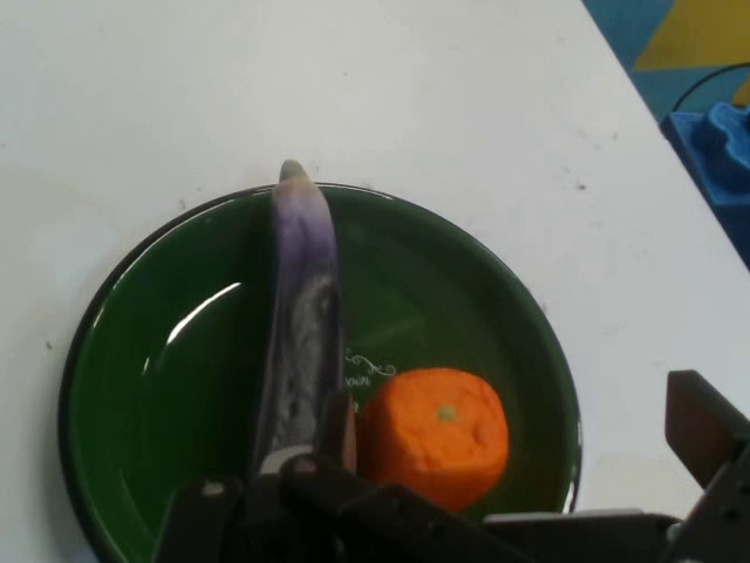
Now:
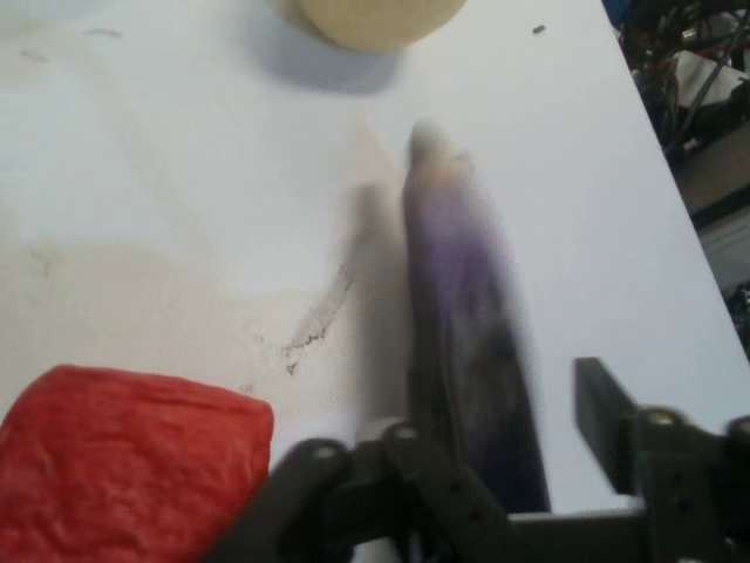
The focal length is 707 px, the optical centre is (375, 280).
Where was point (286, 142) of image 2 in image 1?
out of view
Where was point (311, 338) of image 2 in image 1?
out of view
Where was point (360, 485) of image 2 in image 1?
moved
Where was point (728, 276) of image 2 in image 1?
out of view
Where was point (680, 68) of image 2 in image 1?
out of view
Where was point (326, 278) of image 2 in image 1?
out of view
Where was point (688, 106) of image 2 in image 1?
out of view
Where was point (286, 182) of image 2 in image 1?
out of view
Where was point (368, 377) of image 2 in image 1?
out of view
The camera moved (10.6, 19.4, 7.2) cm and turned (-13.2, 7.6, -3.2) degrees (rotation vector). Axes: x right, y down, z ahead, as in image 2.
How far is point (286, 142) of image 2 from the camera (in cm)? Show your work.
Match in image 1: out of view, so can't triangulate
Estimated depth ≈ 26.6 cm
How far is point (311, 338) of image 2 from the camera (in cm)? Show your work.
Match in image 1: out of view, so can't triangulate
Estimated depth ≈ 24.6 cm
